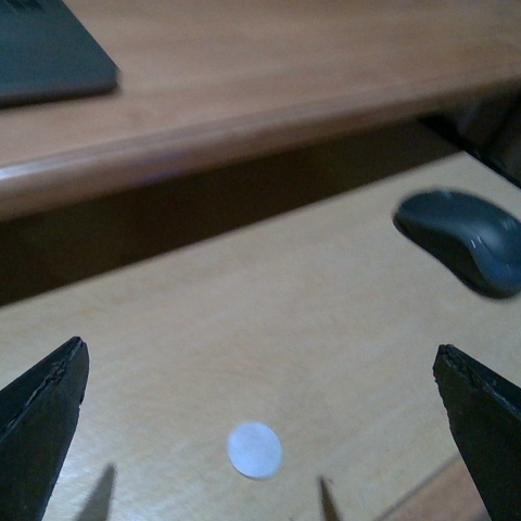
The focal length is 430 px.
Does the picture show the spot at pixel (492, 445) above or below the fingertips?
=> below
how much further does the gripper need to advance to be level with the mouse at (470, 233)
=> 16.8 centimeters
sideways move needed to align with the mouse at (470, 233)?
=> right by 14.7 centimeters
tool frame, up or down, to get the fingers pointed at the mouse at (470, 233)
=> down
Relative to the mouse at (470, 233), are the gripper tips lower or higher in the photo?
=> lower
